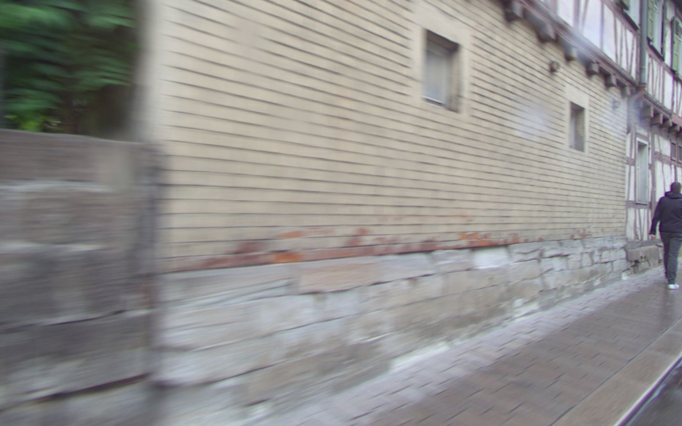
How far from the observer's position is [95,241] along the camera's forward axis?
2.33 meters

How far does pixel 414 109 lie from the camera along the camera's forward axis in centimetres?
399

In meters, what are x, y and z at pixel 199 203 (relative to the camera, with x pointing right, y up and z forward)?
(-0.80, 0.05, 2.64)

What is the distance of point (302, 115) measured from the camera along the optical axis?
314 centimetres

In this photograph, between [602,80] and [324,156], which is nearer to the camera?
[324,156]

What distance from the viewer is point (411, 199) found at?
4005 mm

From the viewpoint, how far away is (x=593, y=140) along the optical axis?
23.6ft

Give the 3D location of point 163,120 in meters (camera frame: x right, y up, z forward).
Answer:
(-0.98, 0.49, 2.55)

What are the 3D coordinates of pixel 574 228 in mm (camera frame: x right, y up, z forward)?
(3413, -220, 6669)

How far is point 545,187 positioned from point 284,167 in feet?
13.7

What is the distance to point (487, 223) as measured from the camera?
492 centimetres

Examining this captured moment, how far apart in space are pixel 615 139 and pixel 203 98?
7786 mm

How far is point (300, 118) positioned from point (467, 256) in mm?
2349

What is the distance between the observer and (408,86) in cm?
393

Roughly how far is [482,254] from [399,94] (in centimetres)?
201

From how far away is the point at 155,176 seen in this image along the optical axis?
8.14 feet

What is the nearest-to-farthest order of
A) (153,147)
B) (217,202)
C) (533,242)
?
1. (153,147)
2. (217,202)
3. (533,242)

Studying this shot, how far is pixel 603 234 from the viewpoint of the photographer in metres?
7.50

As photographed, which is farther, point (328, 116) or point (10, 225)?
point (328, 116)

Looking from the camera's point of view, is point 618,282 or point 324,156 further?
point 618,282

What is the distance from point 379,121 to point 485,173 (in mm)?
1719

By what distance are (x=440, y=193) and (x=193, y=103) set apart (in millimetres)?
2481

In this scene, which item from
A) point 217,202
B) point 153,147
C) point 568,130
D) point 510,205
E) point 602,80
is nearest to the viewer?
point 153,147
